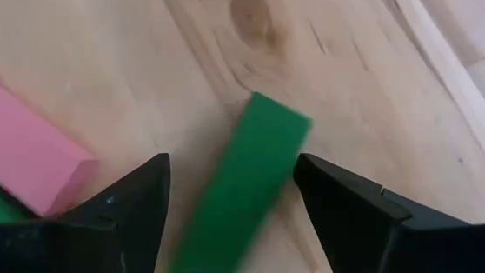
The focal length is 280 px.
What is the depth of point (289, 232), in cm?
10.8
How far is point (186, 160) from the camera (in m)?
0.113
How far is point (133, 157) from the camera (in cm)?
11.5
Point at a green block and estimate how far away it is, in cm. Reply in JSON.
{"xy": [258, 160], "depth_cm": 10.3}
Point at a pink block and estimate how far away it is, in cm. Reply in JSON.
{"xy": [15, 146], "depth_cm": 10.6}
